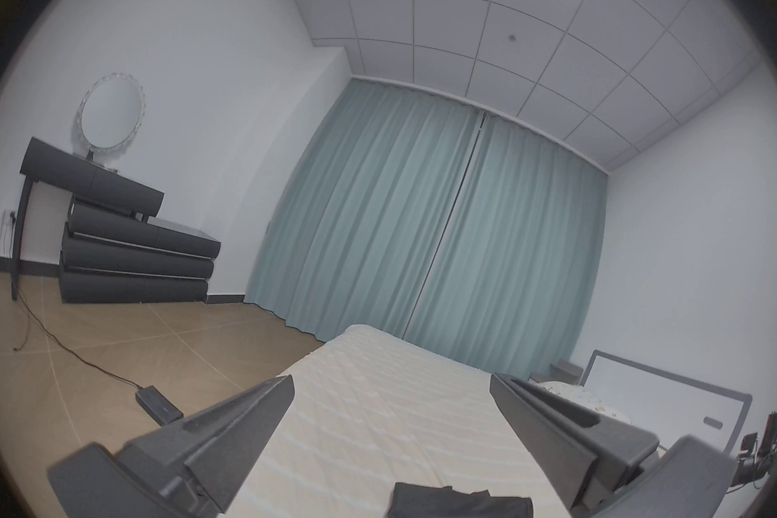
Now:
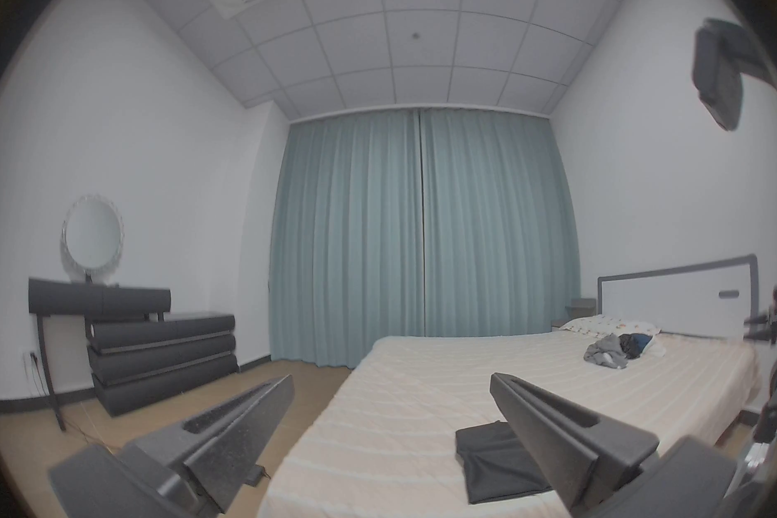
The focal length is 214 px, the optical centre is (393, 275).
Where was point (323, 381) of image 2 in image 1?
[284, 344]
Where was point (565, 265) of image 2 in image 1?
[567, 324]
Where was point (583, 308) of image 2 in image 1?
[567, 373]
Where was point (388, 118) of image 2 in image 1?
[452, 108]
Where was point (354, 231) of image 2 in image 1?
[374, 206]
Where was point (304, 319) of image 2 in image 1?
[289, 275]
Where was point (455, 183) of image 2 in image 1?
[494, 198]
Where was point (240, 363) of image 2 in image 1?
[209, 293]
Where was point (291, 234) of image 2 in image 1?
[310, 185]
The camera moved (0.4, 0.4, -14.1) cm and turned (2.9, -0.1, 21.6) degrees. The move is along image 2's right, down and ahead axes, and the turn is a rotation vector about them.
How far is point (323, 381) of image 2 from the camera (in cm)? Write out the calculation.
Same point in image 1: (284, 344)
Lens distortion: too large to triangulate
Depth ≈ 165.2 cm
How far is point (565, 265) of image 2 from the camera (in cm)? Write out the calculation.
Same point in image 1: (567, 324)
Lens distortion: too large to triangulate
Depth ≈ 181.4 cm
